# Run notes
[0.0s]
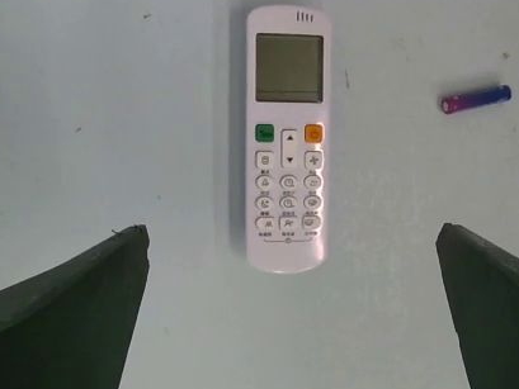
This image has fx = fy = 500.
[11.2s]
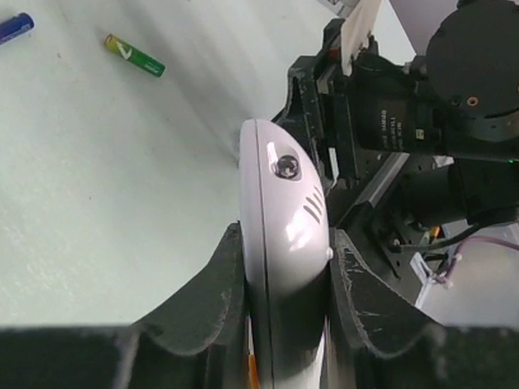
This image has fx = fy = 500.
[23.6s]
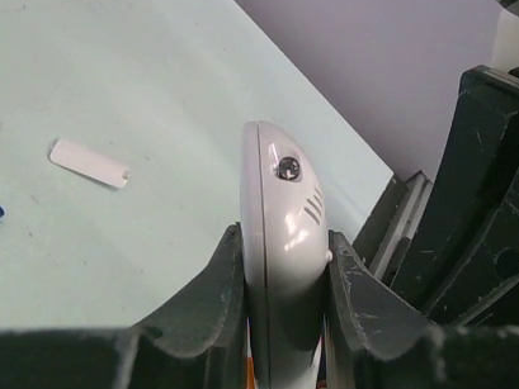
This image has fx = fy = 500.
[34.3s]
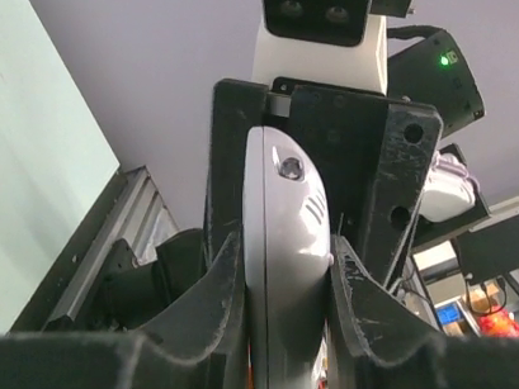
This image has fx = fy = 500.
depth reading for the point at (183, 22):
727 mm.
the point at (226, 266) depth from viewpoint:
113 mm.
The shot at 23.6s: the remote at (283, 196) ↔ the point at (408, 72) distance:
716 mm.
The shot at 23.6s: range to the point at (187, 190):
462 mm.
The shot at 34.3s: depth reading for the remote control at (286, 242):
105 mm.
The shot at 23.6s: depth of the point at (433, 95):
753 mm.
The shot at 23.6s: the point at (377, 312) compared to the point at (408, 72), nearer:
The point at (377, 312).
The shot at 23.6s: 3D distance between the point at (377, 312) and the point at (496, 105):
92 mm.
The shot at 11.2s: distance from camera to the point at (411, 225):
538 mm.
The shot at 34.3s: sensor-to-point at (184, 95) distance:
775 mm.
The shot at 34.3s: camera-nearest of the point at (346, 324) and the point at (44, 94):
The point at (346, 324).
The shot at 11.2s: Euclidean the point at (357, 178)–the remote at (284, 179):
231 mm.
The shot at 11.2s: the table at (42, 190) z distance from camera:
285 mm.
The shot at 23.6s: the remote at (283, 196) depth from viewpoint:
105 mm.
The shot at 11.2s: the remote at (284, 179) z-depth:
108 mm.
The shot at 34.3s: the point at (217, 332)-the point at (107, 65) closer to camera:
The point at (217, 332).
